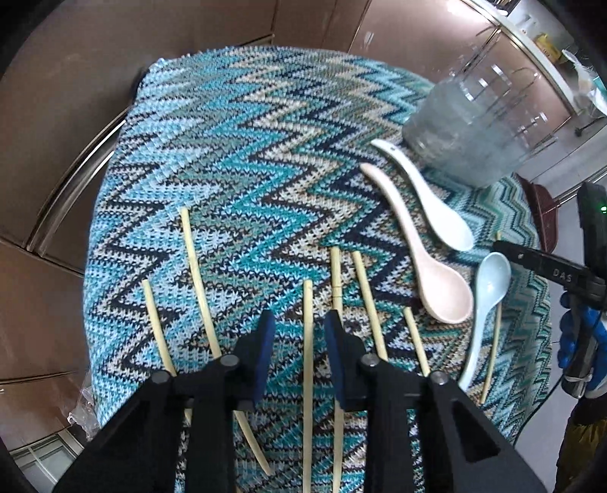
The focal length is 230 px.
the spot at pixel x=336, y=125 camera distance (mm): 193
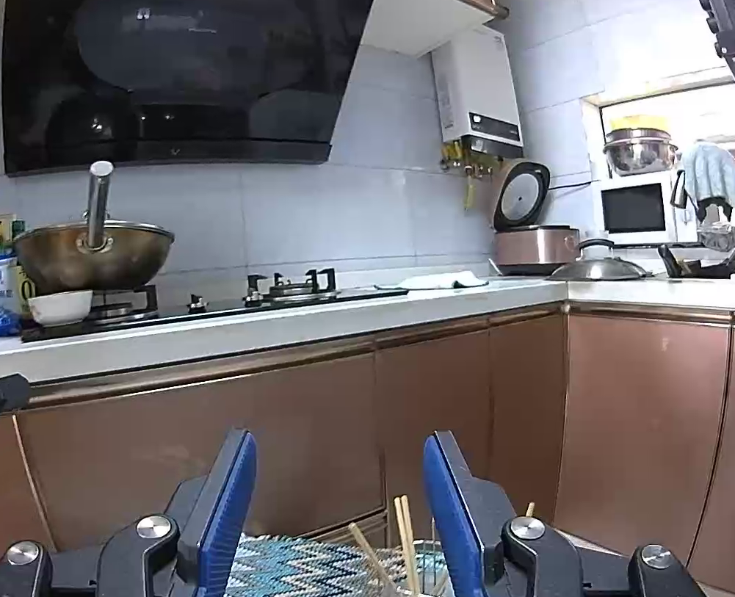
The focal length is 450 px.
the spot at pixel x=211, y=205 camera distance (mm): 1160
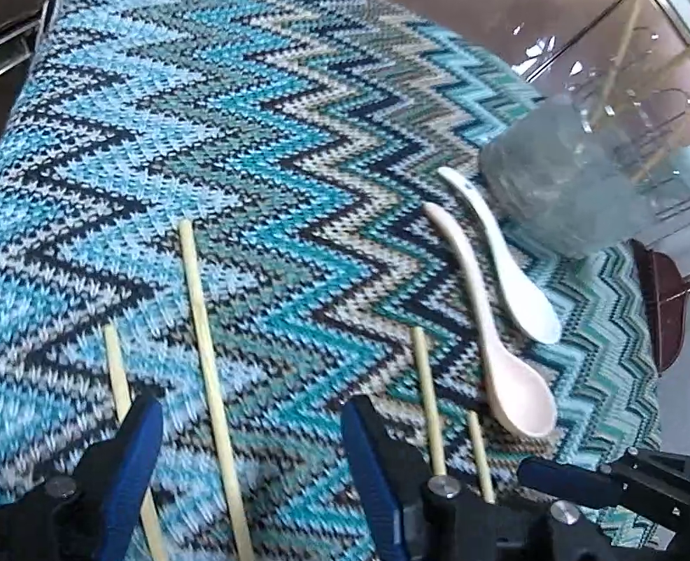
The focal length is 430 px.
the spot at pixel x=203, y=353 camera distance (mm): 158
